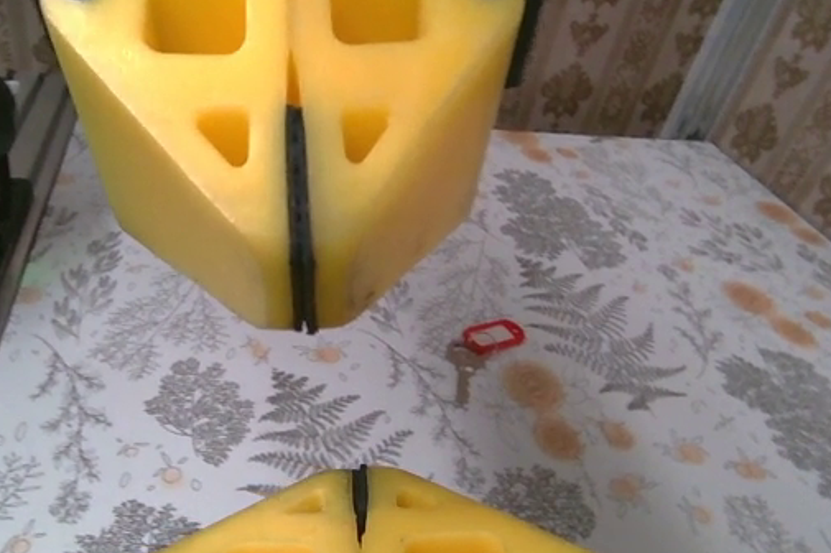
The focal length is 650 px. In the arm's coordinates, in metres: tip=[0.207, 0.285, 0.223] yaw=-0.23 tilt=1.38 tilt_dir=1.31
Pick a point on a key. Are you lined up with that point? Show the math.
Key: pixel (468, 361)
Where the gripper would land if lowered straight down: (358, 502)
Error right in the picture ≈ 0.110 m
Error up in the picture ≈ 0.240 m
Picture right, in the arm's axes = (cos(yaw), sin(yaw)) = (cos(-0.23), sin(-0.23)) = (0.974, -0.228)
Picture up, in the arm's axes = (-sin(yaw), cos(yaw)) = (0.228, 0.974)
Move = error right * picture right + error up * picture up = 0.110 * (0.974, -0.228) + 0.240 * (0.228, 0.974) = (0.162, 0.209) m
Target = tip + move = (0.207, 0.285) + (0.162, 0.209) = (0.369, 0.494) m
Length of the move = sqrt(0.162^2 + 0.209^2) = 0.264 m
Lined up (within 0.02 m)? 0.264 >= 0.02, so no
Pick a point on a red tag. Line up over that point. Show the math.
Red tag: pixel (494, 336)
Where the gripper would land if lowered straight down: (358, 502)
Error right in the picture ≈ 0.132 m
Error up in the picture ≈ 0.263 m
Picture right, in the arm's axes = (cos(yaw), sin(yaw)) = (cos(-0.23), sin(-0.23)) = (0.974, -0.228)
Picture up, in the arm's axes = (-sin(yaw), cos(yaw)) = (0.228, 0.974)
Move = error right * picture right + error up * picture up = 0.132 * (0.974, -0.228) + 0.263 * (0.228, 0.974) = (0.189, 0.226) m
Target = tip + move = (0.207, 0.285) + (0.189, 0.226) = (0.396, 0.511) m
Length of the move = sqrt(0.189^2 + 0.226^2) = 0.295 m
Lined up already (within 0.02 m)? 0.295 >= 0.02, so no
